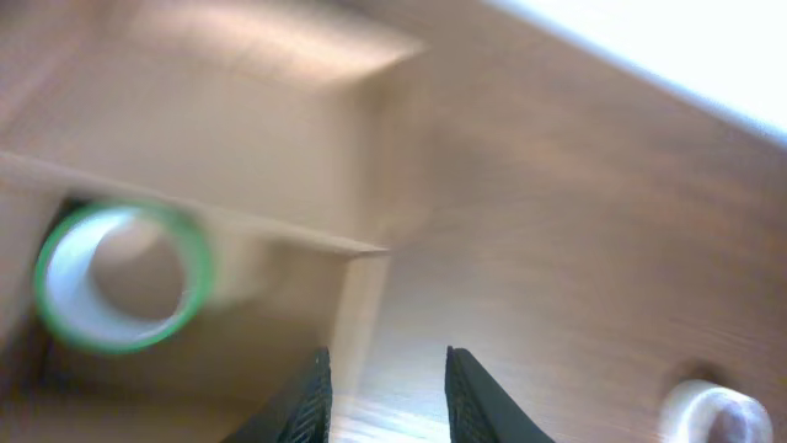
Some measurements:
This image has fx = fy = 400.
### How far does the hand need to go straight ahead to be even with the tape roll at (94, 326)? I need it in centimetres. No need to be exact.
14 cm

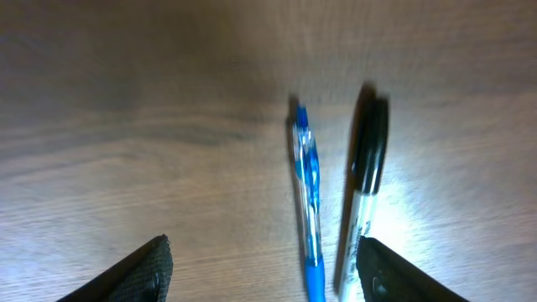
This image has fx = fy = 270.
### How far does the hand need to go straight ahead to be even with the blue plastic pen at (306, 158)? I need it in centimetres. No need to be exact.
6 cm

